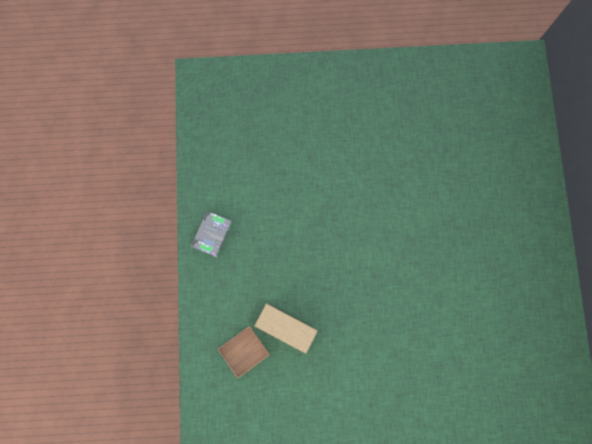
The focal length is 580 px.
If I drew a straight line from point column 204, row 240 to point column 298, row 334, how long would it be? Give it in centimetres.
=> 23.9
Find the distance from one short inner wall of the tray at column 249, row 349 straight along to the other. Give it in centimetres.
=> 6.4
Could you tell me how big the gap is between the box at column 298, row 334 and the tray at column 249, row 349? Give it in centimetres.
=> 1.0
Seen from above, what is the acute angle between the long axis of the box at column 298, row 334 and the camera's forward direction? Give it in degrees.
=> 60
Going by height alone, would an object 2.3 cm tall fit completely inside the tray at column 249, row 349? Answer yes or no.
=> no
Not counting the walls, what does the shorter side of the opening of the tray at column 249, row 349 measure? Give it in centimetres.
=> 5.7
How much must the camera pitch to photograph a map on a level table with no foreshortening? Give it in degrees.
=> 11
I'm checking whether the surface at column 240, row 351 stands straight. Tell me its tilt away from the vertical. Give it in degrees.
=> 90
